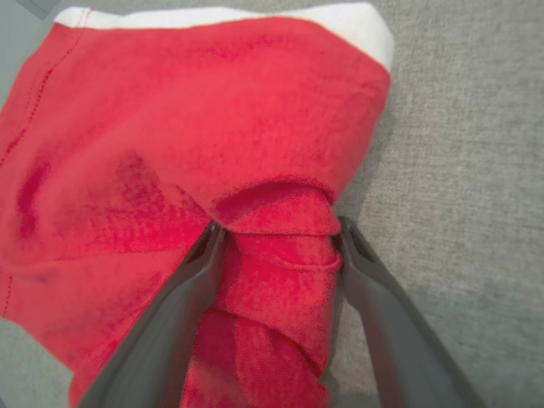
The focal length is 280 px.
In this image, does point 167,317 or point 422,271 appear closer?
point 167,317

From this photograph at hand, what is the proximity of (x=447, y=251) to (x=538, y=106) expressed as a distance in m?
0.054

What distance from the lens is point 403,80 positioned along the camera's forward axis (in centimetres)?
10.7

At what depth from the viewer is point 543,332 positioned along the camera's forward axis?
0.073m

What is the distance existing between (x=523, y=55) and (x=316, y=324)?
11.4 cm

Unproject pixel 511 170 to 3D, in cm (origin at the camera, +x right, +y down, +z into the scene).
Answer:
(7.5, -1.0, 8.5)

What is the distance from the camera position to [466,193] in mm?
90

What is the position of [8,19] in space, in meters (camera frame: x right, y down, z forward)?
(-0.610, -0.428, 0.595)

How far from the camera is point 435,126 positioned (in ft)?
0.321

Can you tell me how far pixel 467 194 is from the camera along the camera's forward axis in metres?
0.090

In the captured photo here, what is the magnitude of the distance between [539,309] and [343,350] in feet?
0.195

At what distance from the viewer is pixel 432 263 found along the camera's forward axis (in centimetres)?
9.2

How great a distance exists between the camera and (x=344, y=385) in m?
0.096

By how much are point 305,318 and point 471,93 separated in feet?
0.311

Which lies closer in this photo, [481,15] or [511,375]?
[511,375]

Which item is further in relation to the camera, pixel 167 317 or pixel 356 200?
pixel 356 200

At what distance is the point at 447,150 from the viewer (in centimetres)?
9.5

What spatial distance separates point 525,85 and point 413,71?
36 millimetres

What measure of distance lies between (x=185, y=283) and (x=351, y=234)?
55 mm

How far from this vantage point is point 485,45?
98 millimetres

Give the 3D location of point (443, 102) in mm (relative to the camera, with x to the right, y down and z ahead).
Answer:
(61, -36, 99)
